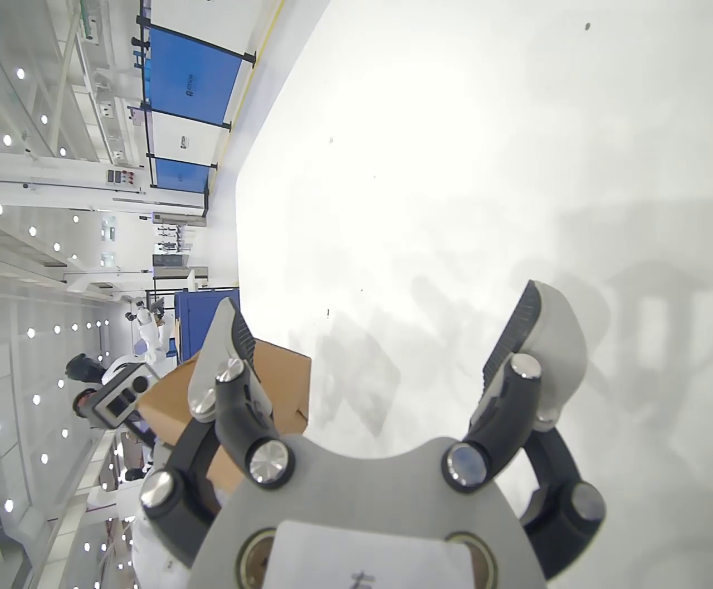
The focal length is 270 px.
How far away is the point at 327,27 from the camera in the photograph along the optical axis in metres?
0.322

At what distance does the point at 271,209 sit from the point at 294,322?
228mm

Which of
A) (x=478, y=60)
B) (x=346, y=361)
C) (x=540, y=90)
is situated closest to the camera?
(x=540, y=90)

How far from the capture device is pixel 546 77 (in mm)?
140

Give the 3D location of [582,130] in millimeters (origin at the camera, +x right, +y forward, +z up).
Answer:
(109, 129, 76)

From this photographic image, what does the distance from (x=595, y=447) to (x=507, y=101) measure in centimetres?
19.5

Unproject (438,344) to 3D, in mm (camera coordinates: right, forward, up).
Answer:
(56, 199, -46)

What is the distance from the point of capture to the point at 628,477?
115 mm

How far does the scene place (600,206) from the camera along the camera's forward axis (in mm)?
125

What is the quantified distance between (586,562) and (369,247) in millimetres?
254

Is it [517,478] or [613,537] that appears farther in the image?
[517,478]

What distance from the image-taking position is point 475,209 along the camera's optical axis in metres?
0.175

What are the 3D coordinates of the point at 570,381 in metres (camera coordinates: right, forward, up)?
(0.060, 0.076, -0.028)

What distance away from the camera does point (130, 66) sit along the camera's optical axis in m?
3.463

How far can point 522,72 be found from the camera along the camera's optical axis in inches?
5.91

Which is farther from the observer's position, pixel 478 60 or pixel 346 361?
pixel 346 361

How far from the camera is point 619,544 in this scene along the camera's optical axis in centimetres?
11.4

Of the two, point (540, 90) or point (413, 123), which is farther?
point (413, 123)

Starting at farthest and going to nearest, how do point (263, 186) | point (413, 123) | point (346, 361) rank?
point (263, 186), point (346, 361), point (413, 123)

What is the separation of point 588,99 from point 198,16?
4.220 m

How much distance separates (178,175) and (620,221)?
5.895 meters

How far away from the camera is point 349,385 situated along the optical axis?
290 mm

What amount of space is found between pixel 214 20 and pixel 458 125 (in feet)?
13.566
